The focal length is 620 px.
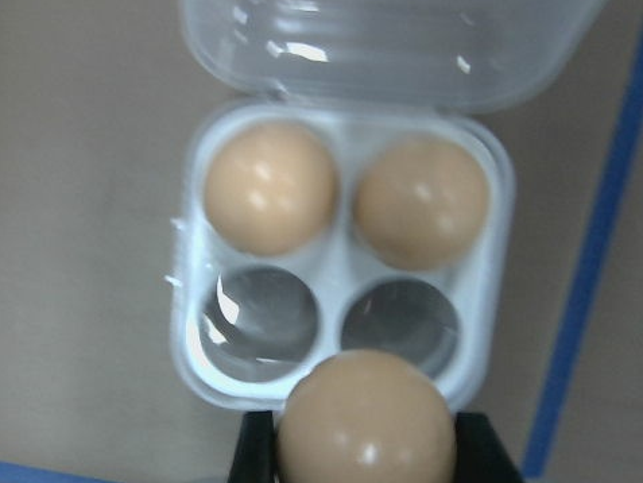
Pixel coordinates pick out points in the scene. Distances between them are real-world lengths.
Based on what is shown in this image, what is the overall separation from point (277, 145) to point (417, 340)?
0.093 m

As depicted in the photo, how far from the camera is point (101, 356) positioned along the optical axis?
0.238m

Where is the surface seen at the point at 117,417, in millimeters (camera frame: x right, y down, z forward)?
(-80, 69, 241)

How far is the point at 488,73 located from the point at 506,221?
0.054 m

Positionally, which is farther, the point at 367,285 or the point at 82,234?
the point at 82,234

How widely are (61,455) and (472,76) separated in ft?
0.700

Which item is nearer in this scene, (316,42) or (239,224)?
(239,224)

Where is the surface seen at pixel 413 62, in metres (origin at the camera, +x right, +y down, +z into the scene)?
(0.033, -0.064, 0.224)

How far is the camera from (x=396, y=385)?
0.461ft

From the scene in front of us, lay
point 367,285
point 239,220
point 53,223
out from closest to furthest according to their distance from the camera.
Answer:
1. point 239,220
2. point 367,285
3. point 53,223

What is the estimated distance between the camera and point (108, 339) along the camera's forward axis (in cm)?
23.7

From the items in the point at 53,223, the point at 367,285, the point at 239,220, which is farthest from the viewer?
the point at 53,223

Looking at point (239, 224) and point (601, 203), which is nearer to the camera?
point (239, 224)

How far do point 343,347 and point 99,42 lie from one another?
0.140 meters

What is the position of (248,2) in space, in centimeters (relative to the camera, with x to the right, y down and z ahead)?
(-2.6, -8.4, 22.0)

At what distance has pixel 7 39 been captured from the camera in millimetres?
223

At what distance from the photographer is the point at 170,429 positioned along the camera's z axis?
242 mm

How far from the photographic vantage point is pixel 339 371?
0.145m

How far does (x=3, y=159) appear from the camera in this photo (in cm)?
22.8

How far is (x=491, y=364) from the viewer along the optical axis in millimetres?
241

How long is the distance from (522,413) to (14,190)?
21.1 cm

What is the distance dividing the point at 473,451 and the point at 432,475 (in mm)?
10

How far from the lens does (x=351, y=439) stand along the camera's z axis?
0.434 feet
